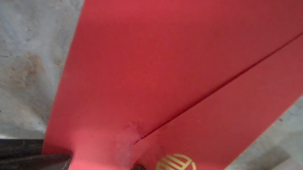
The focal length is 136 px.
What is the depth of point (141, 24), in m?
0.07
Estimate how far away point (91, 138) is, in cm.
9.0
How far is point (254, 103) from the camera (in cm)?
7.1
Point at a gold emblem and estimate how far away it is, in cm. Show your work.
Pixel: (176, 169)
Endpoints: (155, 169), (196, 169)
Apparent span = 196 - 155 = 41 px
True span: about 2.6 cm
Distance = focal length * true span / apparent span = 136 * 2.6 / 41 = 8.6 cm
